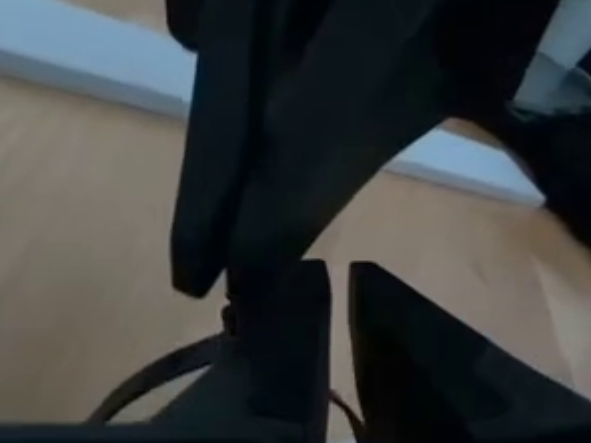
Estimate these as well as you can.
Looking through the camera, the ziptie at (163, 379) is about 0.150m away.
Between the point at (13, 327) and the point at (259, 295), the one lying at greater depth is the point at (13, 327).
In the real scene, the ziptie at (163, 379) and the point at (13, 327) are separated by 0.038m, point to point.
